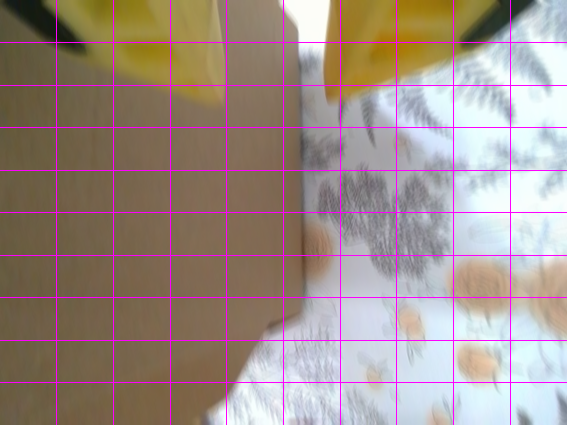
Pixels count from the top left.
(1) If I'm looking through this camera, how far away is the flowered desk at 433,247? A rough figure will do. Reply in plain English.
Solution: The flowered desk at 433,247 is at a depth of 19cm.
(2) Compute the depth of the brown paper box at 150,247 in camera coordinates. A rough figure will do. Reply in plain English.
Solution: The distance between the lens and the brown paper box at 150,247 is 11cm.
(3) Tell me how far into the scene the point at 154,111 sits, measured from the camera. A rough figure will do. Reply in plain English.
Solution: From the lens, the point at 154,111 is about 11cm away.
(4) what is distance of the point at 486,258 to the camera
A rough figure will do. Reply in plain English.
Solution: The range from the camera to the point at 486,258 is 18cm.
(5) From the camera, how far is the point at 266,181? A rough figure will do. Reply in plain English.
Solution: The point at 266,181 lies at roughly 18cm from the camera.
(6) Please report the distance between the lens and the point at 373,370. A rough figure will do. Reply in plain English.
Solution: From the viewpoint of this photo, the point at 373,370 is 21cm away.
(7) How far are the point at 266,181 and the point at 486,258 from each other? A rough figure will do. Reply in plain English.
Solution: The distance from the point at 266,181 to the point at 486,258 is 12cm.
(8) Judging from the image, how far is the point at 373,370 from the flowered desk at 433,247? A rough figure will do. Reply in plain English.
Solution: In the real scene, the point at 373,370 and the flowered desk at 433,247 are separated by 8cm, point to point.
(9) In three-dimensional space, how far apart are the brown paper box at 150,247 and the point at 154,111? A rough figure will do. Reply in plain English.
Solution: A straight line from the brown paper box at 150,247 to the point at 154,111 would be 4cm long.
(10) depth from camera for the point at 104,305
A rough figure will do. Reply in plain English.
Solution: The point at 104,305 has a depth from the camera of 9cm.
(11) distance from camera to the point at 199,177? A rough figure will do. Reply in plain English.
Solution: In this image, the depth of the point at 199,177 is roughly 13cm.
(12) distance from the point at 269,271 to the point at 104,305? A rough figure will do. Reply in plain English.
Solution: A straight line from the point at 269,271 to the point at 104,305 would be 9cm long.
